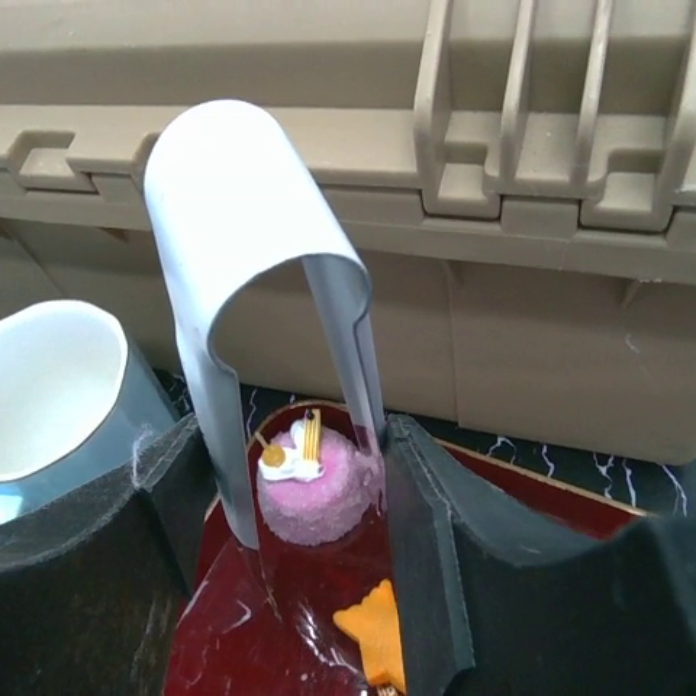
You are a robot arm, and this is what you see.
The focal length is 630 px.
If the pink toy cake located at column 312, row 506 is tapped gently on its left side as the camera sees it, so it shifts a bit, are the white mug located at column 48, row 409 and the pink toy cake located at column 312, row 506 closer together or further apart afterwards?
further apart

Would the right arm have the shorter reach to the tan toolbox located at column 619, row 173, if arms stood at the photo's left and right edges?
yes

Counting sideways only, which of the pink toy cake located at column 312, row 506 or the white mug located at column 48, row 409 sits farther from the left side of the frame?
the pink toy cake

